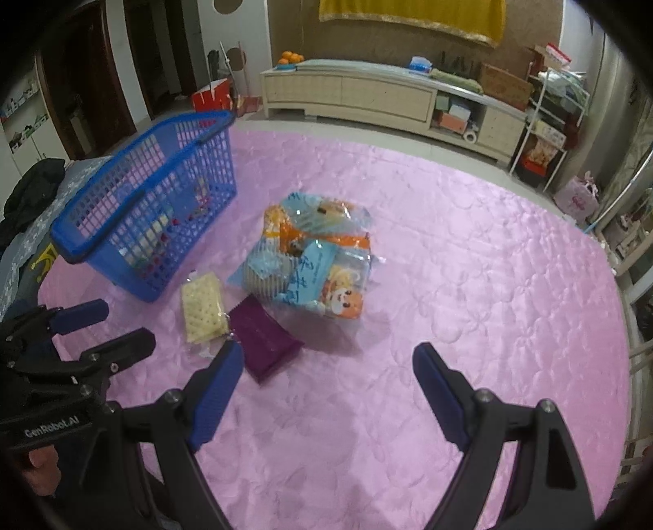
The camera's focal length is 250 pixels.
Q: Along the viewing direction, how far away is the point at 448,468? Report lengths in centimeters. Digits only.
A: 15.2
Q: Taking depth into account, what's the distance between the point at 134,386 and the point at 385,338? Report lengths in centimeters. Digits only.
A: 26.9
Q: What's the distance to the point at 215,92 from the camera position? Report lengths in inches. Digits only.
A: 46.4
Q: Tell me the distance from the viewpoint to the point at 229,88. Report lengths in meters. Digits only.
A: 1.377
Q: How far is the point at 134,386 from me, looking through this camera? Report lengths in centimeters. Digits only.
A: 18.7
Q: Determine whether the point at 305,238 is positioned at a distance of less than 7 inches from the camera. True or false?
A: False.
